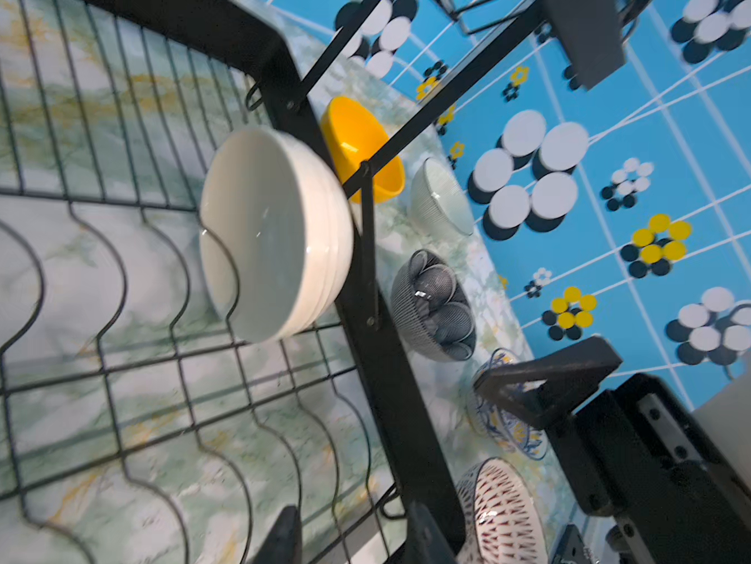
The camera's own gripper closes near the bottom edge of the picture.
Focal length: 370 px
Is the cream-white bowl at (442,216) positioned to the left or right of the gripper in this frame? right
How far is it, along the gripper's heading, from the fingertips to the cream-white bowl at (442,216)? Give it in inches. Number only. 16.3
